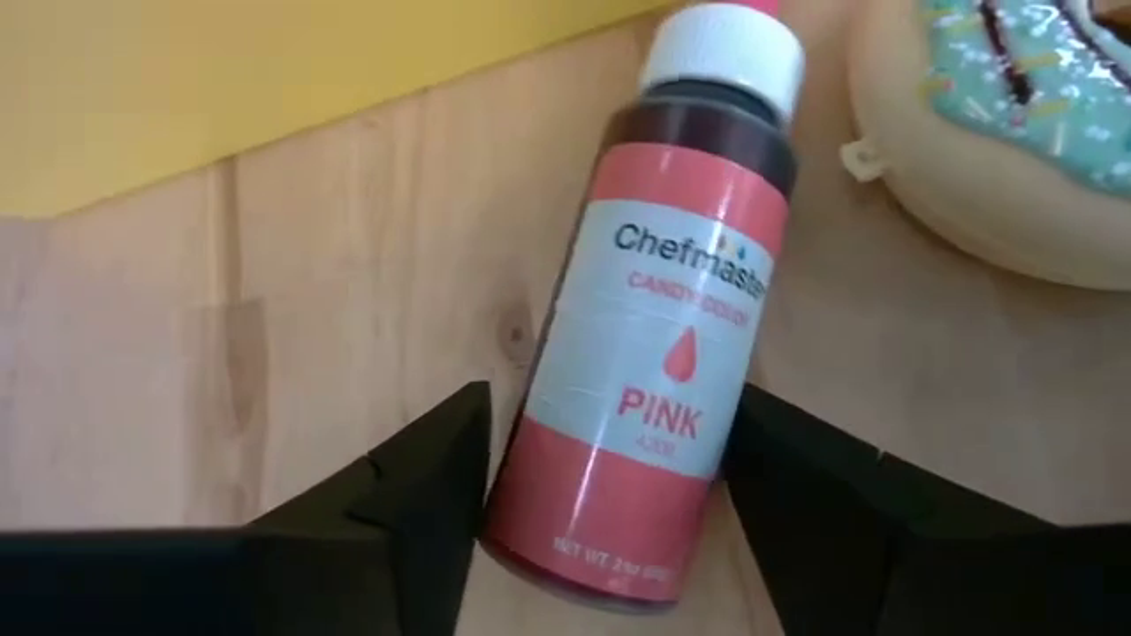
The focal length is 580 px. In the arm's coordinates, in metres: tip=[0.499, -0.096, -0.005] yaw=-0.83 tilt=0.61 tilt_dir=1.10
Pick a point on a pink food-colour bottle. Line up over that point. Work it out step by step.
Pink food-colour bottle: at (645, 345)
Spot straight below the gripper: (617, 409)
Gap right in the image ~ 0.008 m
Gap up in the image ~ 0.007 m
Image right, in the arm's axes = (cos(yaw), sin(yaw)) = (cos(-0.83), sin(-0.83)) = (0.675, -0.738)
Image up, in the arm's axes = (-sin(yaw), cos(yaw)) = (0.738, 0.675)
Move = gap right * image right + gap up * image up = 0.008 * (0.675, -0.738) + 0.007 * (0.738, 0.675) = (0.011, -0.001) m
New position = tip + move = (0.499, -0.096) + (0.011, -0.001) = (0.510, -0.097) m
Distance to move = sqrt(0.011**2 + (-0.001)**2) = 0.011 m
Lined up already (within 0.02 m)? 0.011 < 0.02, so yes
